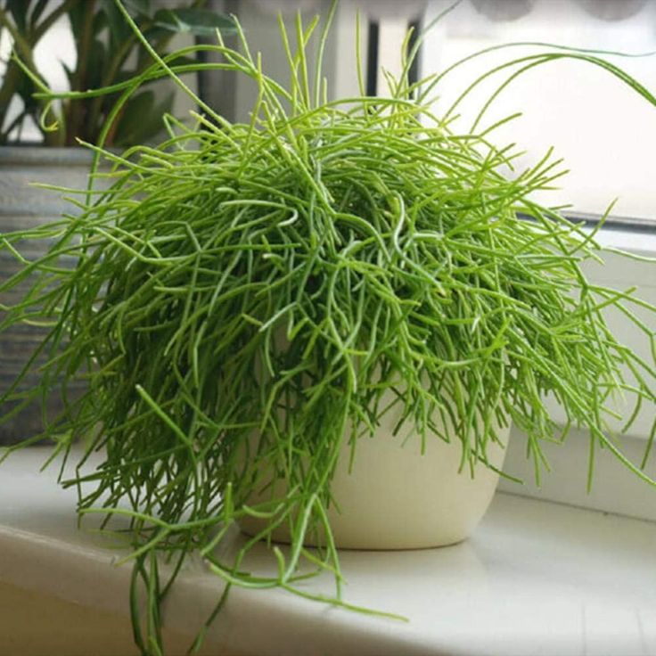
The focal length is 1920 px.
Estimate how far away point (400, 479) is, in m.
1.020
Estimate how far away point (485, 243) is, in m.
1.010
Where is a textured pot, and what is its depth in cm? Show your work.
Position in the image: (404, 491)
Edge pixels: (241, 523), (497, 475)
Apparent span = sqrt((497 - 241)^2 + (523 - 475)^2) = 260 px
Actual span ≈ 14.0 cm
Distance from the camera = focal length * actual span / apparent span = 1920 * 14.0 / 260 = 103.4 cm
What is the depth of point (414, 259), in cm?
96.8
